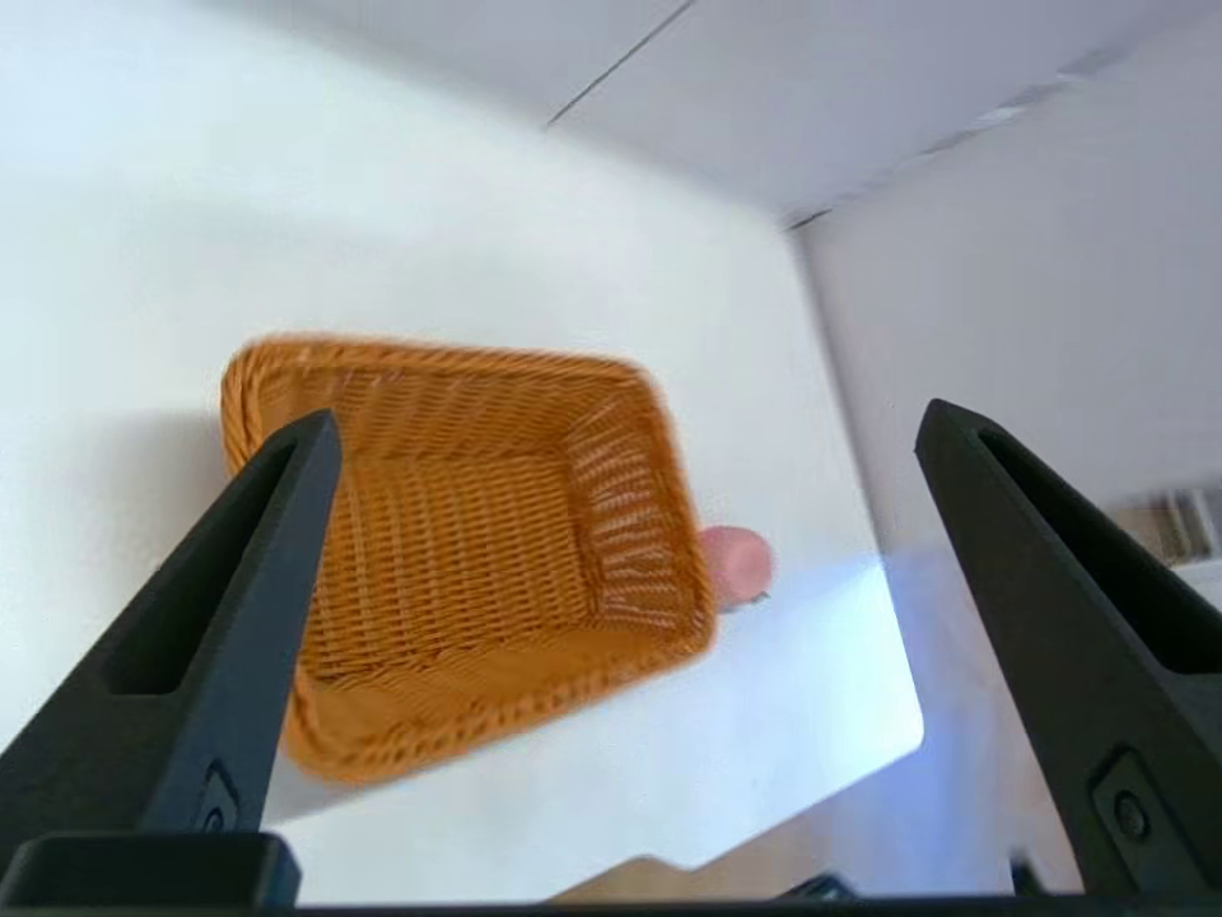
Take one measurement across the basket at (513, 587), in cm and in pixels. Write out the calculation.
Actual size ~ 19.3 cm
Edge pixels: (435, 348), (508, 732)
Size in pixels = sqrt((508 - 435)**2 + (732 - 348)**2) = 391 px
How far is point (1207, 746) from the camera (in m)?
0.069
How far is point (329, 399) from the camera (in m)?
0.396
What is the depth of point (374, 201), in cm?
53.4
